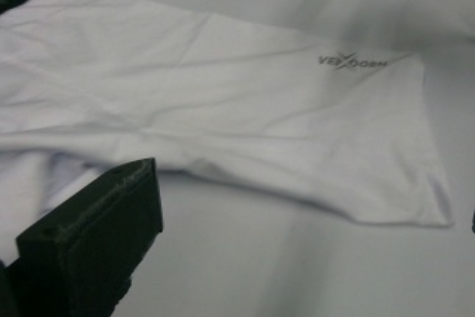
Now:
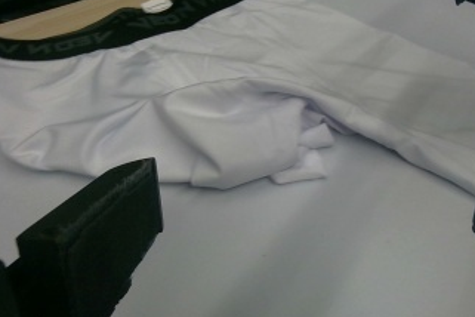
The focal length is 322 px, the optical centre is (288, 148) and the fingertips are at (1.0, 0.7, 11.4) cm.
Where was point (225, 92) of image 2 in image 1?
out of view
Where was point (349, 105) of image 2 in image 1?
[117, 137]
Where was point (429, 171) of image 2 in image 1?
[235, 184]
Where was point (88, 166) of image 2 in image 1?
out of view
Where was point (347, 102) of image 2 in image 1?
[115, 133]
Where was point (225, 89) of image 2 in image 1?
out of view
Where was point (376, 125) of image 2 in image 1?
[154, 150]
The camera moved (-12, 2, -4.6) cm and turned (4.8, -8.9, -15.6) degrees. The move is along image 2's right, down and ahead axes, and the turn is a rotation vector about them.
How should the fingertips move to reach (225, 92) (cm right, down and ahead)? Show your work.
Match in image 1: out of view, so can't triangulate
Estimated depth: about 23.6 cm
Right of the camera = (x - centre x) * depth / focal length = (225 - 288) * 23.6 / 322 = -4.6 cm
Down from the camera = (y - centre y) * depth / focal length = (92 - 148) * 23.6 / 322 = -4.1 cm
From the fingertips = (right, down, depth) - fingertips = (-4.6, -4.1, 23.6) - (1.0, 0.7, 11.4) = (-5.6, -4.8, 12.2) cm
Would the fingertips close on that exact spot? no
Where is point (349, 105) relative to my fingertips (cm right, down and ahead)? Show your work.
Match in image 1: (117, 137)
Lens distortion: small
Without the rotation = (117, 137) rotated by (-4.8, 8.9, 15.6) degrees = (182, 128)
Disparity in x = 182 - 349 = -167 px
Pixels from centre = 182 - 288 = -106 px
Depth = (focal length * move right - pixels from centre * move ahead) / disparity = (322 * (-12) - (-106) * (-4.6)) / (-167) = (-3864 - 487.6) / (-167) = -4351.6 / (-167) = 26.1 cm
Right of the camera = (x - centre x) * depth / focal length = (349 - 288) * 26.1 / 322 = 4.9 cm
Down from the camera = (y - centre y) * depth / focal length = (105 - 148) * 26.1 / 322 = -3.5 cm
From the fingertips = (right, down, depth) - fingertips = (4.9, -3.5, 26.1) - (1.0, 0.7, 11.4) = (3.9, -4.2, 14.7) cm
Would the fingertips close on that exact spot? no
